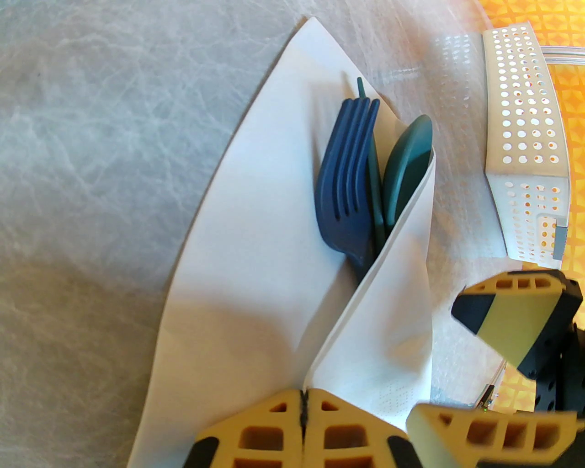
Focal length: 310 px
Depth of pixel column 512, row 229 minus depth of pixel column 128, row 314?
~20.6 cm
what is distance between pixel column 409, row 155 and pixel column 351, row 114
~2.5 cm
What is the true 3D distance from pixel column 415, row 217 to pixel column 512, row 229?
~25.0 cm
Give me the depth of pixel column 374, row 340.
~9.9 cm
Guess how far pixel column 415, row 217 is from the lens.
~10.4 cm
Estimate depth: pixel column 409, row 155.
~9.9 cm
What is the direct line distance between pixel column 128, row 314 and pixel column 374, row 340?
~7.7 cm
